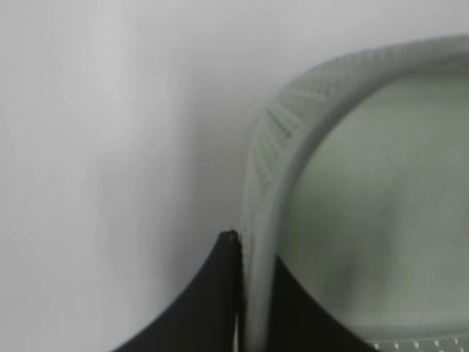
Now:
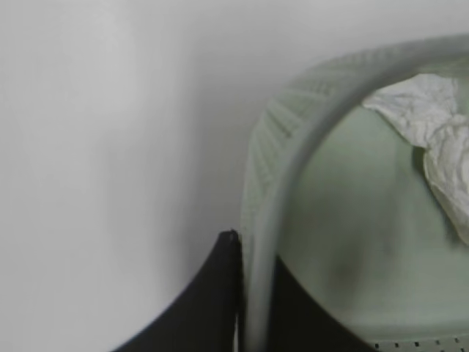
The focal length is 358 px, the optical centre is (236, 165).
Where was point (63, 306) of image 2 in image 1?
out of view
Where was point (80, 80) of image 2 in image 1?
[17, 127]
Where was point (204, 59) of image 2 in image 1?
[138, 105]
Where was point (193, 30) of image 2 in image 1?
[127, 79]
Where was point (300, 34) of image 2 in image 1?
[230, 82]
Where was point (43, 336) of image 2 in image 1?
out of view
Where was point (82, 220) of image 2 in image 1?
[21, 265]
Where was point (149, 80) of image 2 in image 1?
[85, 126]
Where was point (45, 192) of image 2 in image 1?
out of view
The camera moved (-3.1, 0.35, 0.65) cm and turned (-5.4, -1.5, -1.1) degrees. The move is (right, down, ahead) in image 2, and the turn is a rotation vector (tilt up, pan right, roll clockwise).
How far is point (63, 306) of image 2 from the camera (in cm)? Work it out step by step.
Same point in image 1: out of view, so can't triangulate
Estimated depth ~ 23.9 cm
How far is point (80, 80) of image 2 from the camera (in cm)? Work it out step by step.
Same point in image 1: (17, 127)
Lens distortion: small
Without the rotation = (17, 127) rotated by (5.4, 1.5, 1.1) degrees = (28, 89)
Shift in x = 28 - 80 = -52 px
Pixels from centre = 28 - 236 = -208 px
Depth = (focal length * move right - pixels from centre * move ahead) / shift = (358 * (-3.1) - (-208) * 0.65) / (-52) = (-1109.8 - (-135.2)) / (-52) = -974.6 / (-52) = 18.7 cm
